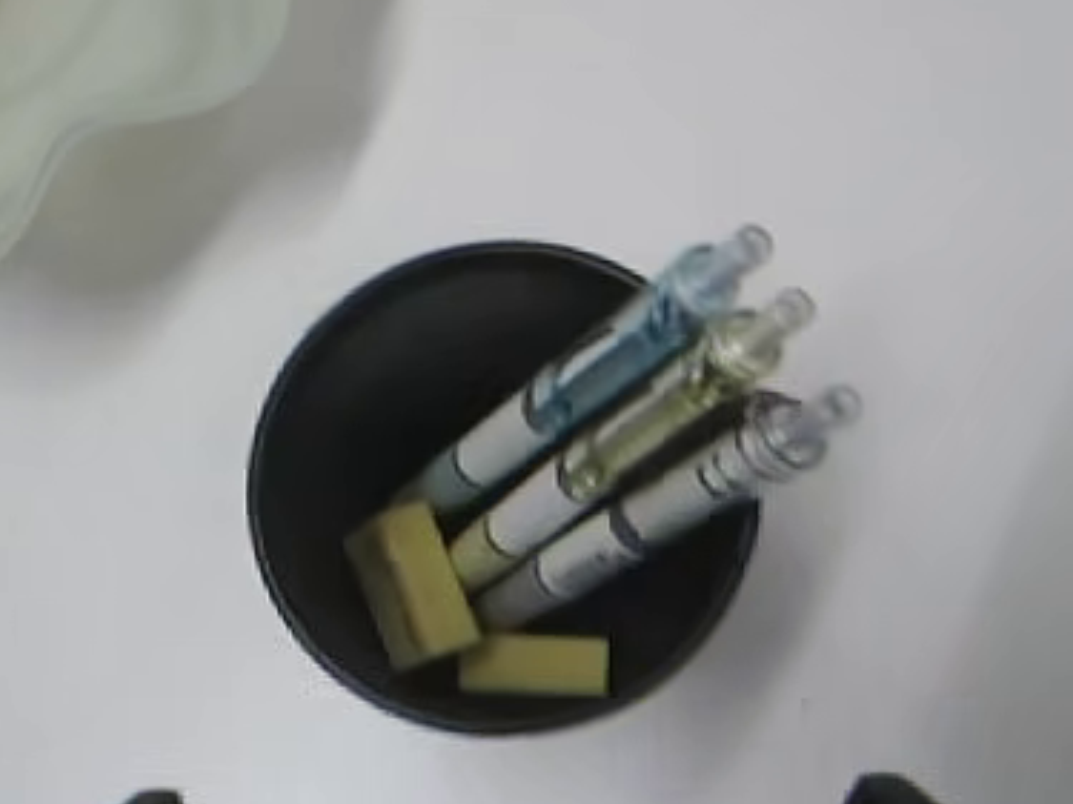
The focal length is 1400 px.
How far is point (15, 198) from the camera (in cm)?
31.7
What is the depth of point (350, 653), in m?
0.26
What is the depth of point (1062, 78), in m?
0.33
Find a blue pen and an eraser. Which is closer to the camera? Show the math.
Blue pen: pixel (662, 321), depth ≈ 21.7 cm
Eraser: pixel (510, 665), depth ≈ 29.0 cm
Compare the depths: 21.7 < 29.0
Answer: blue pen
